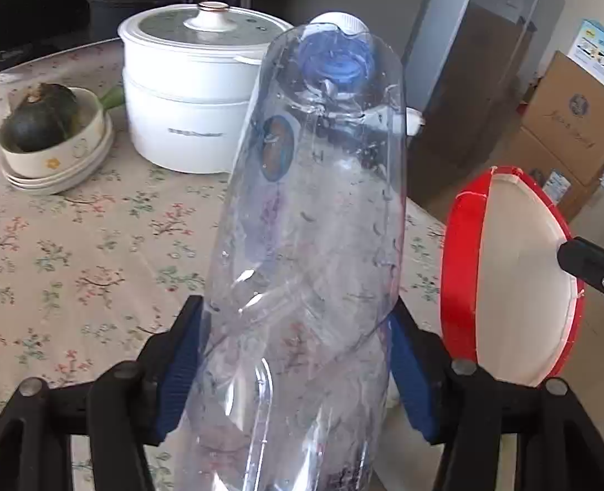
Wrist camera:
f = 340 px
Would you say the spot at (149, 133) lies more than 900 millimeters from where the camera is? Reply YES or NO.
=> NO
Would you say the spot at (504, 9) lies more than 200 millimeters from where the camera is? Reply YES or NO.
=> YES
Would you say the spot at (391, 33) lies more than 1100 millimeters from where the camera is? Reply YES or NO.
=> NO
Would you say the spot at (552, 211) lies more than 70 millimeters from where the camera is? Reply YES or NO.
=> YES
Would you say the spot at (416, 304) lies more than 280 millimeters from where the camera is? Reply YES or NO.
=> YES
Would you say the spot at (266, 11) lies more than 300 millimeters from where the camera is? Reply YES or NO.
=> YES
